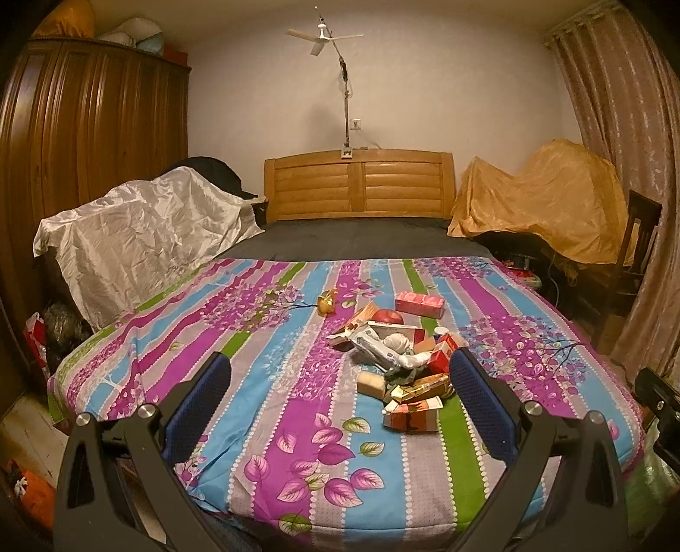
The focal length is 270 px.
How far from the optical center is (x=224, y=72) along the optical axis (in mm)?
1754

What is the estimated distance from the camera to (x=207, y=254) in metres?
1.431

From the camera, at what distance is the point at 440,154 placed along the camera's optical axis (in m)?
1.773

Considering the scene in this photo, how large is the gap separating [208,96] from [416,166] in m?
2.023

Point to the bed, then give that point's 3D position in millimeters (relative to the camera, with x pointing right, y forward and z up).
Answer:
[252,341], at (-208, 591, -155)

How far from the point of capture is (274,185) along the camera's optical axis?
2.043m

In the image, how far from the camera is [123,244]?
98.1 centimetres

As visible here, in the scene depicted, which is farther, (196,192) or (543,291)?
(196,192)

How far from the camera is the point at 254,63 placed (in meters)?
1.710

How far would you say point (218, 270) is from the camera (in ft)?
3.570

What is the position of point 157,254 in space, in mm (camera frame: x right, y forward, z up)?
(-994, 1190, 122)

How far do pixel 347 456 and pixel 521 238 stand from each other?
5.264 feet

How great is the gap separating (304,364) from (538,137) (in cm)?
245.3

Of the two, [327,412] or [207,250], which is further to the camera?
[207,250]

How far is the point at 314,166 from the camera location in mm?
1954

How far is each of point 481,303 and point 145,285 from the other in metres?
1.485

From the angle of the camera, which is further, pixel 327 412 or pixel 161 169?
pixel 161 169

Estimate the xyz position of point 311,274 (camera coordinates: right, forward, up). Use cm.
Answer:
(-10.7, 100.6, 0.7)
